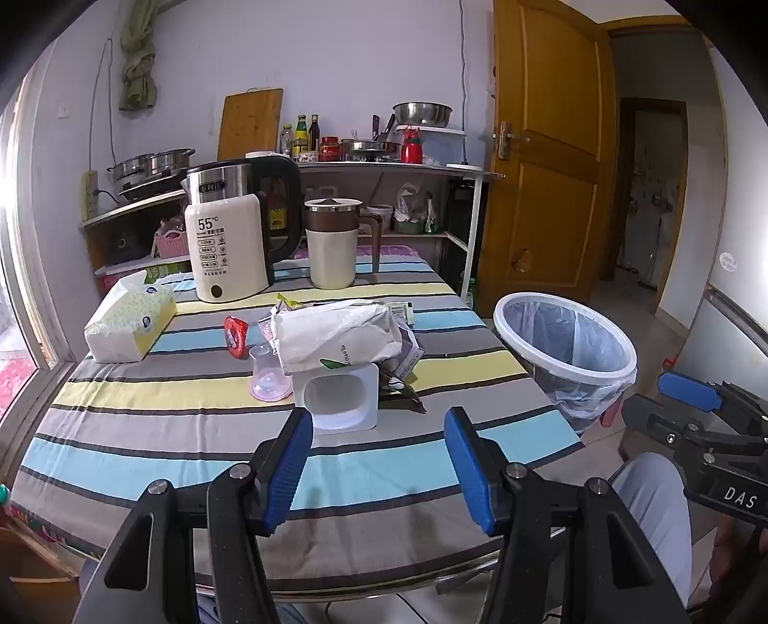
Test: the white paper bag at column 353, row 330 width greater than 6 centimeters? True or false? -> false
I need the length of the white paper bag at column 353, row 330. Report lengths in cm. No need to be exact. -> around 9 centimeters
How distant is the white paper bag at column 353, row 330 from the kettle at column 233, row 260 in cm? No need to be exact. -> around 31 centimeters
